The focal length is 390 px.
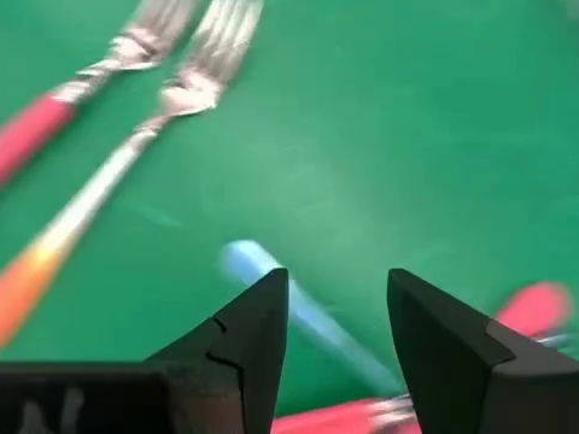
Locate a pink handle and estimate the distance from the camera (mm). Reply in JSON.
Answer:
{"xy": [532, 306], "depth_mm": 172}

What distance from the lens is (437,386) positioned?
0.244 feet

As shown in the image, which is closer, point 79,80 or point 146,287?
point 146,287

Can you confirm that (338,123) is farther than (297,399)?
Yes

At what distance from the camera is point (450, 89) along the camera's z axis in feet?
0.662

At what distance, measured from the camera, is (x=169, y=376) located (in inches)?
1.41

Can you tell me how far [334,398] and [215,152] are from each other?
0.129 m

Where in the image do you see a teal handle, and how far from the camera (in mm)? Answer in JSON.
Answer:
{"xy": [250, 259], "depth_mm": 186}

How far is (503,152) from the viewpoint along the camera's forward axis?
19.3cm

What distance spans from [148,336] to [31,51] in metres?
0.167

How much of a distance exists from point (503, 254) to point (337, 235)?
0.261ft

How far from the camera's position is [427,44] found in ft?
0.682

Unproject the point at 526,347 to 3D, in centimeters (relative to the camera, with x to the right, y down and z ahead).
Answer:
(3.9, 2.1, 6.2)

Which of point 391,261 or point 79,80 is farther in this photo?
point 79,80

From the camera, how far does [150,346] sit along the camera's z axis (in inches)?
7.06

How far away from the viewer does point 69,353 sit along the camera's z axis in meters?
0.180

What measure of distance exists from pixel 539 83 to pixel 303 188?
0.138 metres

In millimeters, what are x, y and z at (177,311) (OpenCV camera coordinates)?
(-51, 44, 182)

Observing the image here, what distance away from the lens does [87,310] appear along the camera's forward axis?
18.4 cm
